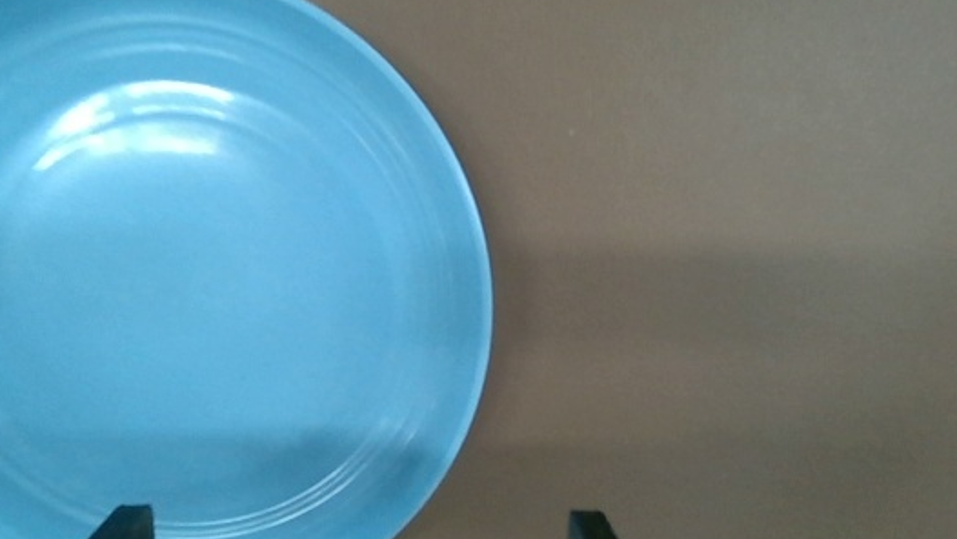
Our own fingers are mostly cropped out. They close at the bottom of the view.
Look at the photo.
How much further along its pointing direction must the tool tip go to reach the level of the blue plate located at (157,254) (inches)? 3 inches.
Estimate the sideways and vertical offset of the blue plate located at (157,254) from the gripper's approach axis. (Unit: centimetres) 7 centimetres to the left; 6 centimetres up.
